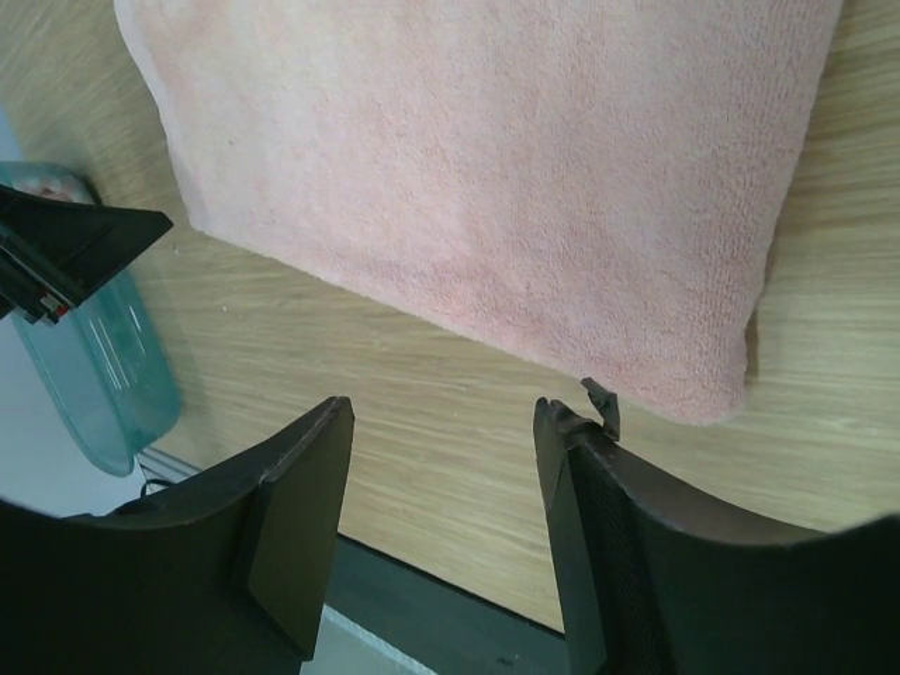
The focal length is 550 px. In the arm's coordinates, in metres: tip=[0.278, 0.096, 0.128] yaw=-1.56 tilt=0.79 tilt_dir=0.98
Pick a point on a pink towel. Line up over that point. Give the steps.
Pink towel: at (554, 179)
Spot straight below the gripper: (607, 298)
Error right in the image ≈ -0.029 m
Error up in the image ≈ 0.042 m
Image right, in the arm's axes = (cos(yaw), sin(yaw)) = (cos(-1.56), sin(-1.56)) = (0.011, -1.000)
Image up, in the arm's axes = (-sin(yaw), cos(yaw)) = (1.000, 0.011)
Move = error right * image right + error up * image up = -0.029 * (0.011, -1.000) + 0.042 * (1.000, 0.011) = (0.042, 0.029) m
New position = tip + move = (0.278, 0.096) + (0.042, 0.029) = (0.320, 0.125) m
Length of the move = sqrt(0.042^2 + 0.029^2) = 0.051 m
Lined up before moving (within 0.02 m)? 0.051 >= 0.02, so no
